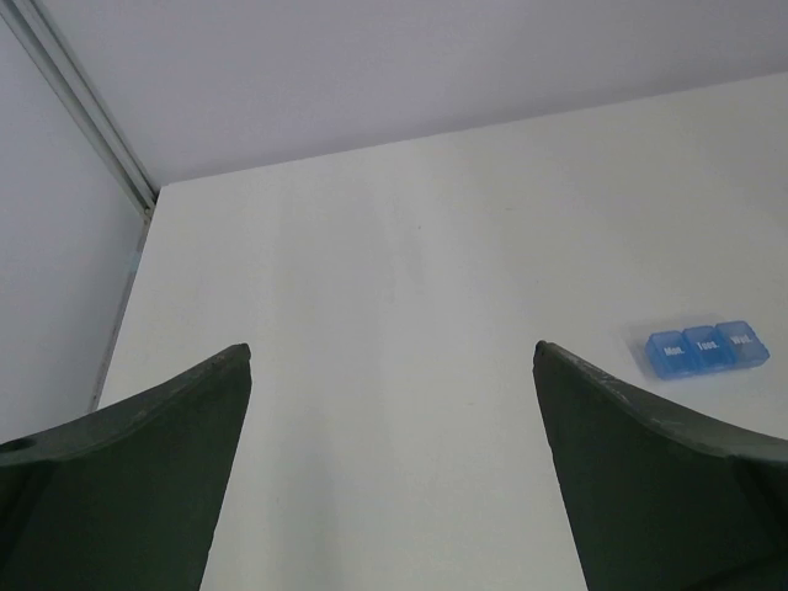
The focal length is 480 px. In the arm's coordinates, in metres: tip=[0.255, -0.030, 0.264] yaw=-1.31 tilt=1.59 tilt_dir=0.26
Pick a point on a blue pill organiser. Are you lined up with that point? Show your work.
Blue pill organiser: pixel (729, 345)
Going straight down, the gripper lands at: (443, 555)
Error right in the picture ≈ 0.248 m
Error up in the picture ≈ 0.144 m
Picture right, in the arm's axes = (cos(yaw), sin(yaw)) = (cos(-1.31), sin(-1.31)) = (0.258, -0.966)
Picture up, in the arm's axes = (-sin(yaw), cos(yaw)) = (0.966, 0.258)
Move = error right · picture right + error up · picture up = 0.248 · (0.258, -0.966) + 0.144 · (0.966, 0.258) = (0.203, -0.202) m
Target = tip + move = (0.255, -0.030) + (0.203, -0.202) = (0.458, -0.232) m
Distance to move = √(0.203² + (-0.202)²) = 0.286 m
Lined up (within 0.02 m)? 0.286 ≥ 0.02, so no
